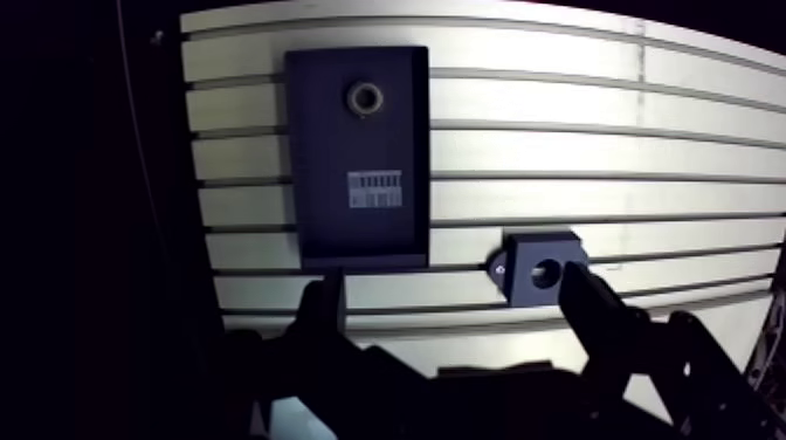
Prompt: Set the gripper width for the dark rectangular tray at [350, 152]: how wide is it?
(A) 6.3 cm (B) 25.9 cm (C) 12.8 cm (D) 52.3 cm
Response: C

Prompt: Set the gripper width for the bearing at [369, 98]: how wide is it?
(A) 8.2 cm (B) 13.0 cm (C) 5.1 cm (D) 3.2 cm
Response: D

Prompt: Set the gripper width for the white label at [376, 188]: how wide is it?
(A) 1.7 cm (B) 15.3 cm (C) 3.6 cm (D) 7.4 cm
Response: C

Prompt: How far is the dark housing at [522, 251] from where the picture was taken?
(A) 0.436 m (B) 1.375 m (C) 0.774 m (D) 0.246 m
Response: A

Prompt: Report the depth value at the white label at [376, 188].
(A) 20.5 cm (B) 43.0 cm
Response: B

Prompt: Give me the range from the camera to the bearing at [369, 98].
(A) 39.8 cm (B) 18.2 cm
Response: A

